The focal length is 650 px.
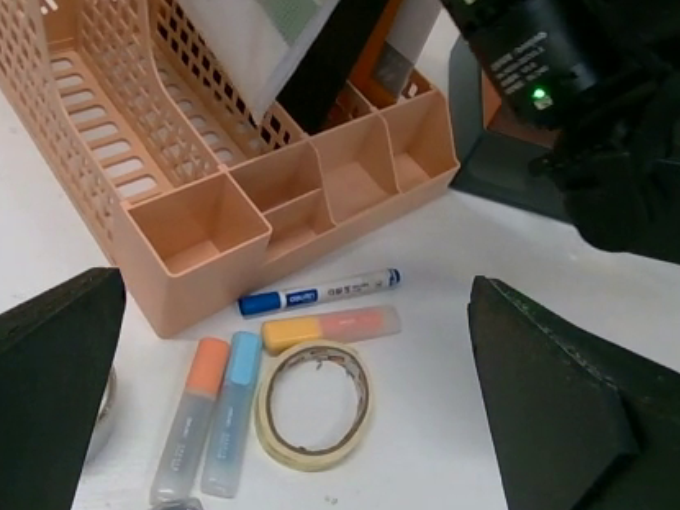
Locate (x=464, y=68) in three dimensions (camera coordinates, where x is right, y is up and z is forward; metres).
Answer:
(0.139, 0.209, 0.714)

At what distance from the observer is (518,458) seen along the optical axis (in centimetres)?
11.6

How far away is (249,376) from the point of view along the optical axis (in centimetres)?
46.7

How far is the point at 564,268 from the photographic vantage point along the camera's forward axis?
0.643 meters

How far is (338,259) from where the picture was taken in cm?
56.7

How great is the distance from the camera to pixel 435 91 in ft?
1.970

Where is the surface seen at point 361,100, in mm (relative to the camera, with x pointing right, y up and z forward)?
(19, 137, 567)

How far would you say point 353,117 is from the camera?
0.585 m

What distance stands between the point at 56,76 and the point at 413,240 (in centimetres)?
37.0

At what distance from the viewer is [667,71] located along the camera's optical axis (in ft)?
0.868

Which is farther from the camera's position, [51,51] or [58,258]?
[51,51]

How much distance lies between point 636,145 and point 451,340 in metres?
0.307

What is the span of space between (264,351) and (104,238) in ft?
0.500

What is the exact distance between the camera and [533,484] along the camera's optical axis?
108 millimetres

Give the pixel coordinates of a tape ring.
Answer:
[315, 404]

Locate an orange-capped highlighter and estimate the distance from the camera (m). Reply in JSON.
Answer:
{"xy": [331, 328], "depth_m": 0.511}

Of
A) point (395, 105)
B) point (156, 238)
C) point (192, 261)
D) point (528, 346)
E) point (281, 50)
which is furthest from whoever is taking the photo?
point (395, 105)

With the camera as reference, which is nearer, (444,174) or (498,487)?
(498,487)

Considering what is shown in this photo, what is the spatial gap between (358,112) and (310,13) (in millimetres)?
203

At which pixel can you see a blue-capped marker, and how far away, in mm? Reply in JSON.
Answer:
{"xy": [318, 294], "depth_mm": 528}
